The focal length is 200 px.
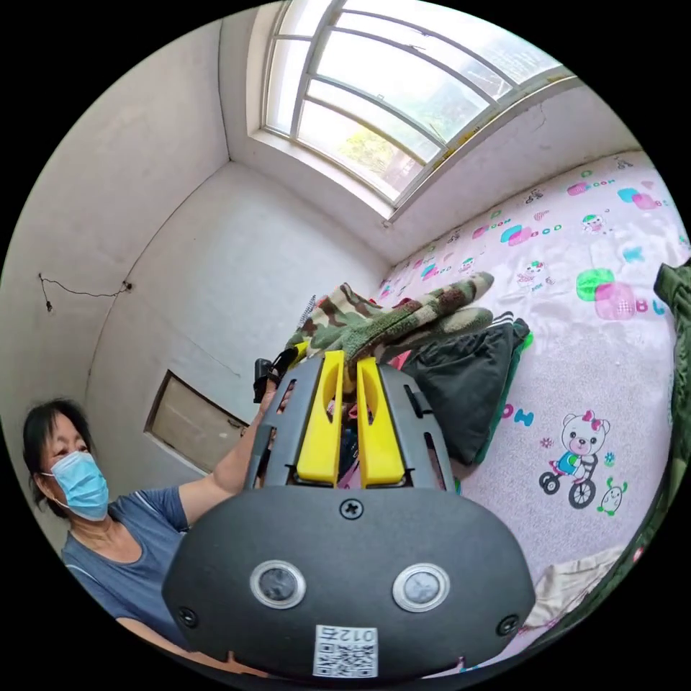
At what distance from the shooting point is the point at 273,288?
216.1cm

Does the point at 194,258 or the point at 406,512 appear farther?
the point at 194,258

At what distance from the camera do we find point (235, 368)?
2116mm

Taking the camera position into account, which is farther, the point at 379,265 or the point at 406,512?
the point at 379,265

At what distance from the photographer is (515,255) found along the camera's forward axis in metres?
0.647

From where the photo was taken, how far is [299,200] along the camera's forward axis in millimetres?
2112

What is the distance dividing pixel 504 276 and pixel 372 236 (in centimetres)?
210.4

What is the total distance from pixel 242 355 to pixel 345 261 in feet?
5.579

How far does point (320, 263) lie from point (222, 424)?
2.362 metres

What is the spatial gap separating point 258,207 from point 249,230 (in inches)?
13.37

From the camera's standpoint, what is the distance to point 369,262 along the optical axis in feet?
8.357

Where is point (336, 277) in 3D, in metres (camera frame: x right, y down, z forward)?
(-0.148, -0.909, 2.398)

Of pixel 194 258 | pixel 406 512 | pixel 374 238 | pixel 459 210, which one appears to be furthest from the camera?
pixel 374 238

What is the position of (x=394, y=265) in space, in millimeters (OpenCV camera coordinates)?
(633, -1189, 2614)

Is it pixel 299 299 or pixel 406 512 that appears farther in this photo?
pixel 299 299

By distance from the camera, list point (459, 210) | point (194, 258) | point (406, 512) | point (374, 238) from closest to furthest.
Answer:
point (406, 512) → point (459, 210) → point (194, 258) → point (374, 238)

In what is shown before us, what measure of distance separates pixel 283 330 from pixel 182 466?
2.356 meters

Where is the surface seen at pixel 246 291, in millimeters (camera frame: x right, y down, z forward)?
(-1148, -666, 2051)

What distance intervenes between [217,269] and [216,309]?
453 millimetres

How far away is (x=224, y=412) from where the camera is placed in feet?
7.141

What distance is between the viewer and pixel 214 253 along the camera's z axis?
183.9 cm

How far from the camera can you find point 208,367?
78.67 inches

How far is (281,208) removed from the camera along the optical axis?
204.7 cm
